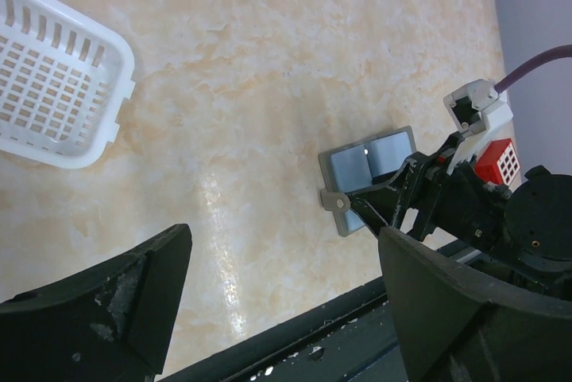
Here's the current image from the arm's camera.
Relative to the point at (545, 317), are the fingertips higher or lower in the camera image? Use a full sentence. The fingertips are higher in the camera image.
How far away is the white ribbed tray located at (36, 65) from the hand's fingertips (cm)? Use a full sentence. From the fingertips, the distance to the white ribbed tray comes to 23.5 cm.
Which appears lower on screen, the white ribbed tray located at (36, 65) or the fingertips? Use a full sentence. The fingertips are lower in the shot.
